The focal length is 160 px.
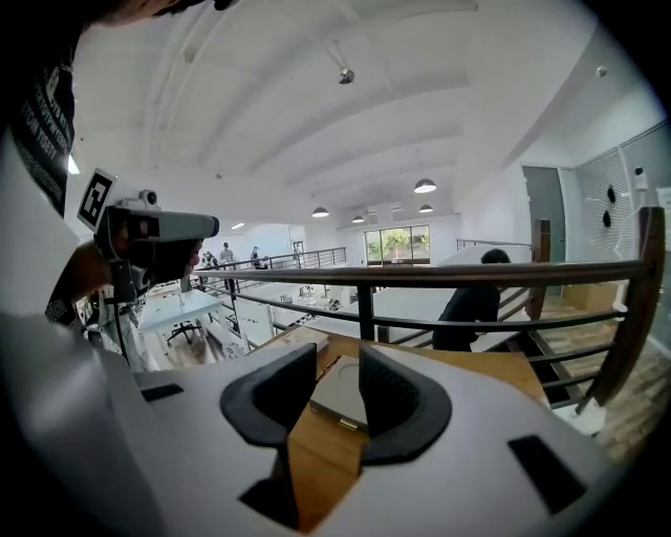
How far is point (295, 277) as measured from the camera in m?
0.844

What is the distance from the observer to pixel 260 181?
4.911 metres

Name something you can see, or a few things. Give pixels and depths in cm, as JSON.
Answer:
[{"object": "box", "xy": [341, 405], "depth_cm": 28.9}]

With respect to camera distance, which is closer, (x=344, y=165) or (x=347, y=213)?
(x=344, y=165)

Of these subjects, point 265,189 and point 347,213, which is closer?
point 265,189

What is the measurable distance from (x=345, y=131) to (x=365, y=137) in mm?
582

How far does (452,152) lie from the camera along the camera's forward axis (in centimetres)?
336.9

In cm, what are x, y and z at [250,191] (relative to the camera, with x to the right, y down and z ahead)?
(-294.4, -268.0, 476.4)

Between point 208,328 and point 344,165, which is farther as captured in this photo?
point 344,165

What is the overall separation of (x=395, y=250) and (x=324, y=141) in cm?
484.3

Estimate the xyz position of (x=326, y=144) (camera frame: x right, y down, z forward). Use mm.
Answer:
(-221, -3252, 3491)

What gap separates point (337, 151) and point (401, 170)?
234.9 cm

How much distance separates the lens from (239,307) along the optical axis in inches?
38.44

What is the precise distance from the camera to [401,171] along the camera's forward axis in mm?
4686

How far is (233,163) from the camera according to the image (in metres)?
3.534

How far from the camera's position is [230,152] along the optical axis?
3041 millimetres

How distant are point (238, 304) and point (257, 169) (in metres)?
4.833

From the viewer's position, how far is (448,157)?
144.43 inches
